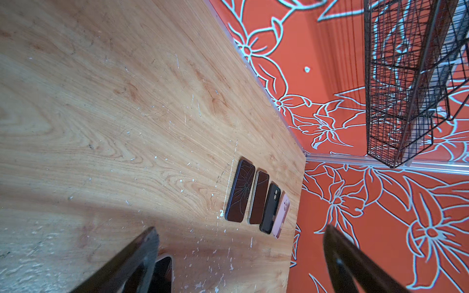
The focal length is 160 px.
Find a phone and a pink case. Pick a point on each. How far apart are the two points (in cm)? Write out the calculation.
Phone: pixel (237, 204), depth: about 42.1 cm
Pink case: pixel (284, 205), depth: about 66.2 cm
Gap across the image: about 20.9 cm
Depth gap = 66.2 - 42.1 = 24.1 cm
Straight-line distance = sqrt(gap across the image^2 + depth gap^2) = sqrt(20.9^2 + 24.1^2) = 31.9 cm
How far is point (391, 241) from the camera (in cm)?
64.0
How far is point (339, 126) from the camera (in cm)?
64.0
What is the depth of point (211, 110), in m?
0.363
